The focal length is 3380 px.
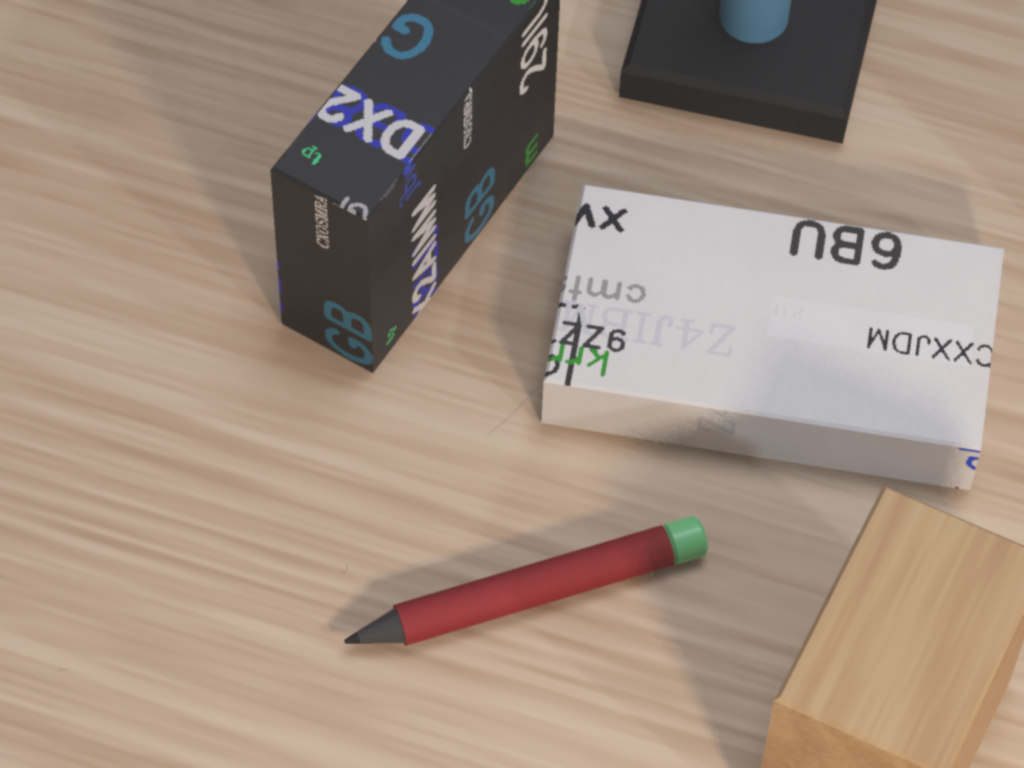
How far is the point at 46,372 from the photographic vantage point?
85.0 cm

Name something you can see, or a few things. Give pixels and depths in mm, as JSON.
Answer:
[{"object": "box", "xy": [409, 166], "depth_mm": 801}]

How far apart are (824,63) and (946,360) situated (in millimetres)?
99

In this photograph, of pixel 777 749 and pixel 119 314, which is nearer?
pixel 777 749

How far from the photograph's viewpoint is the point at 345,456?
0.839 meters

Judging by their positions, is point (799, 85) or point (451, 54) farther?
point (799, 85)

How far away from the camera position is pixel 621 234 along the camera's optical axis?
0.850 m

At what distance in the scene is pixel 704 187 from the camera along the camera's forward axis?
88.4 cm

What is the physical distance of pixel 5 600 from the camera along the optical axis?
816mm

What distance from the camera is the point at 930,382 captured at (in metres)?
0.829

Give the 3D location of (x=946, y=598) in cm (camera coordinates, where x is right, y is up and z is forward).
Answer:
(9.6, -4.8, 75.0)

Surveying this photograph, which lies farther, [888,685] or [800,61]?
[800,61]

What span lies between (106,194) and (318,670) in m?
0.150

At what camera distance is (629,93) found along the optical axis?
35.18 inches

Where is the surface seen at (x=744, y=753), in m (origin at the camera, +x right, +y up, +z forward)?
(0.055, -0.087, 0.798)

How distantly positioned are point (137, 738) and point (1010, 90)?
29.4 cm

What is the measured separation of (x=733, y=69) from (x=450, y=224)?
0.092 m

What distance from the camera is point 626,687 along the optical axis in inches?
31.77
